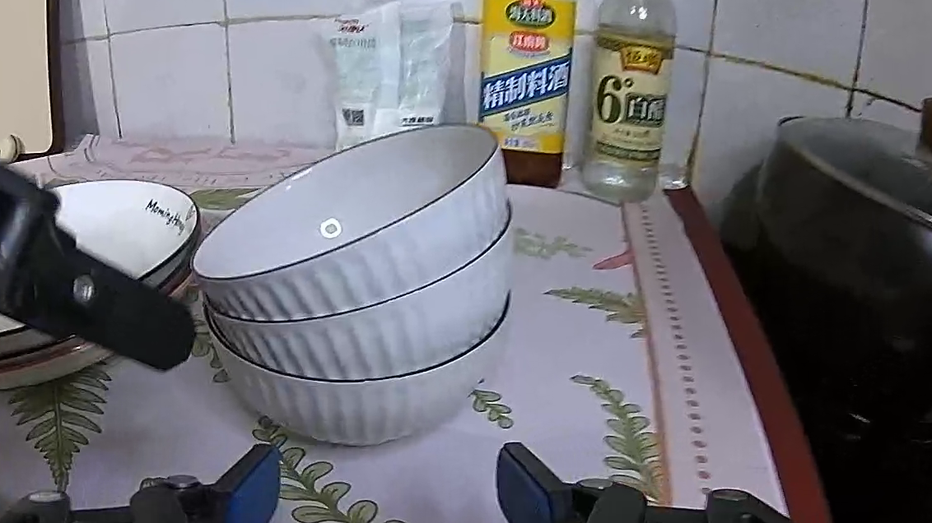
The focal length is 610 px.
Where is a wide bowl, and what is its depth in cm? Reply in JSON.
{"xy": [421, 182], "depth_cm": 25.0}
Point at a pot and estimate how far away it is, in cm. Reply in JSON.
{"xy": [906, 279], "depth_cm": 24.1}
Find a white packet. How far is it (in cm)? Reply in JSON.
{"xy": [361, 41], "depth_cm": 49.3}
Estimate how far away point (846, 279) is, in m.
0.281
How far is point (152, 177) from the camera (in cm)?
52.6
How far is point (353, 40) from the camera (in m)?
0.493
